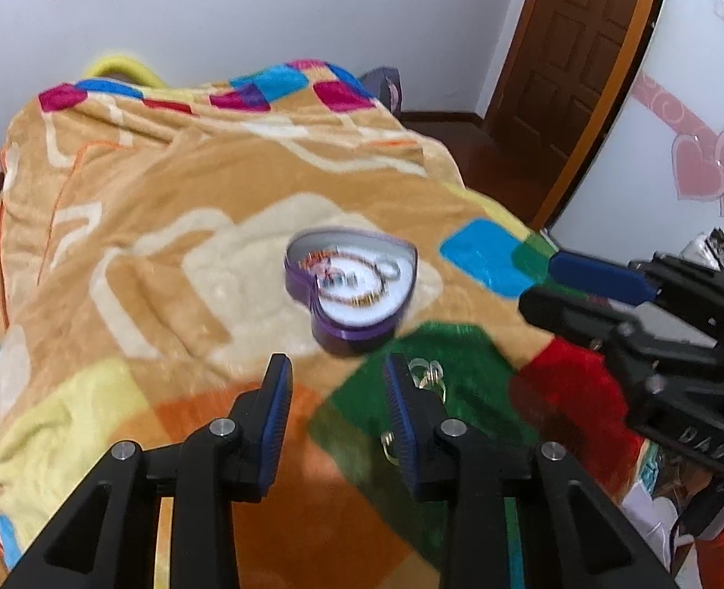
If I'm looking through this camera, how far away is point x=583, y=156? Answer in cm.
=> 90.9
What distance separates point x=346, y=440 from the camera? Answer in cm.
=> 18.5
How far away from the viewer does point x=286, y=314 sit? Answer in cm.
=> 24.2
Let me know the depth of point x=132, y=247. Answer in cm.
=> 24.1
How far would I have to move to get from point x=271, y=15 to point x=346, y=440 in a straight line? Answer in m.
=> 1.436
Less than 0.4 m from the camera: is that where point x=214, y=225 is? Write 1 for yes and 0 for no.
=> 1
